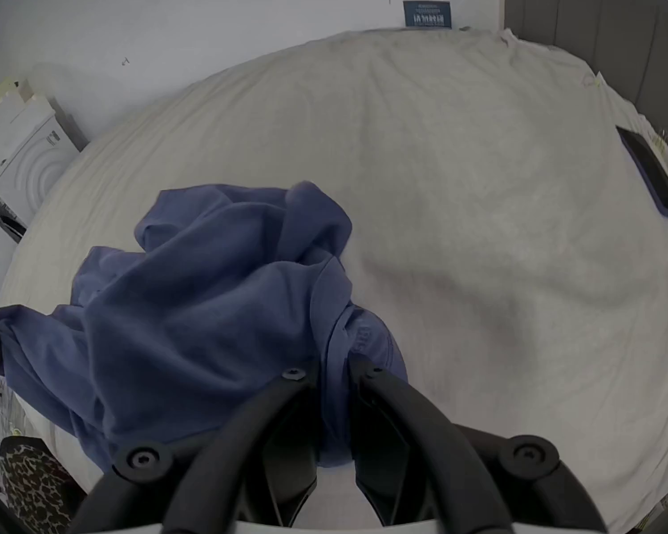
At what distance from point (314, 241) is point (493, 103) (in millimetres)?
291

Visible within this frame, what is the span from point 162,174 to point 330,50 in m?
0.499

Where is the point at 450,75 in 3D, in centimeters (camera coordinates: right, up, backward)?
(18.0, 28.9, -28.4)

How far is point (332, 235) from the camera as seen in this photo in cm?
16.8

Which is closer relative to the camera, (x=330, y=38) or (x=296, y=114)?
(x=296, y=114)

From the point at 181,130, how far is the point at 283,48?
654 mm

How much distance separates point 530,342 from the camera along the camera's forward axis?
0.399ft

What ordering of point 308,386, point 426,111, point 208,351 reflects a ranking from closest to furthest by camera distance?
point 308,386 < point 208,351 < point 426,111

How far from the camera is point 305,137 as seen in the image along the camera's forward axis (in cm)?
25.9

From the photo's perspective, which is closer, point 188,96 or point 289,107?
point 289,107

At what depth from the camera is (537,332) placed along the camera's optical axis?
0.402ft

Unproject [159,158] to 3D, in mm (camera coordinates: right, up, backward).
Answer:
(-295, 176, -333)

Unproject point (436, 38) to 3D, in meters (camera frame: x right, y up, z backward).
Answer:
(0.274, 0.601, -0.443)

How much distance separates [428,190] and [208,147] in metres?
0.298

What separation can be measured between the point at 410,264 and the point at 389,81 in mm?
303

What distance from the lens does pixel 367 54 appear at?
396mm

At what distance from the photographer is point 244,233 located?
16.8 centimetres

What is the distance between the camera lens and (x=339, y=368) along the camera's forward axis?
0.102 m

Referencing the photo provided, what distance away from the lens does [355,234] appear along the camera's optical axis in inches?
7.21

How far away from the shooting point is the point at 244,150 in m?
0.273

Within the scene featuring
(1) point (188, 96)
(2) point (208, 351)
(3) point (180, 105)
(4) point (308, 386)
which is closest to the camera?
(4) point (308, 386)

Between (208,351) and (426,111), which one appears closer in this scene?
(208,351)

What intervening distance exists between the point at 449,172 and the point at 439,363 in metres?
0.154
